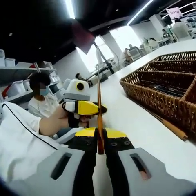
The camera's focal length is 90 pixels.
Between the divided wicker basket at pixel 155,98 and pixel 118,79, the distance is 458 millimeters.
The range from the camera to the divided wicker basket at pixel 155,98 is 125 millimeters.
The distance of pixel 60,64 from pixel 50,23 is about 2284 millimeters.
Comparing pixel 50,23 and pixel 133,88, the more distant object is pixel 50,23.
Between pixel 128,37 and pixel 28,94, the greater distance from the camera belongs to pixel 128,37.
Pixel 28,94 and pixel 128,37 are 5062 millimeters apart.
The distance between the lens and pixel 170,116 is 102 millimeters.
